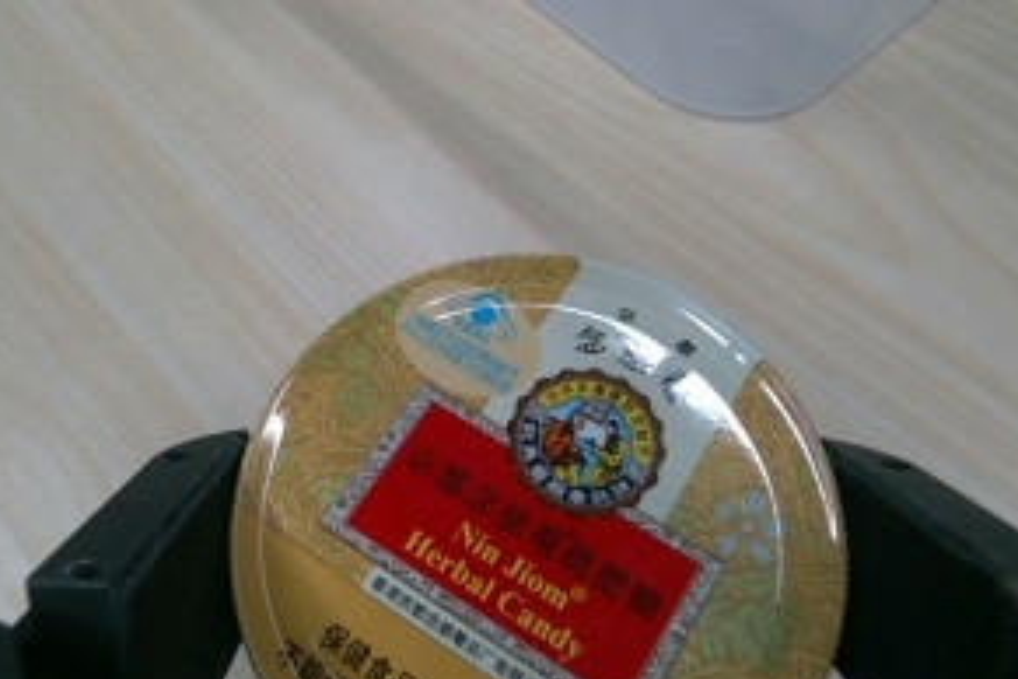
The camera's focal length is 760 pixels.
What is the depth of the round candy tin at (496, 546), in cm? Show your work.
Actual size ≈ 6.3 cm
Edge pixels: (236, 546), (841, 546)
Apparent size = 841 − 236 = 605 px
Depth = focal length × actual size ÷ apparent size = 760 × 6.3 ÷ 605 = 7.9 cm
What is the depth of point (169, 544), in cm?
7.1
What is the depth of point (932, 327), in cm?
15.4
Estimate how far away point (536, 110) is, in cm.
17.8
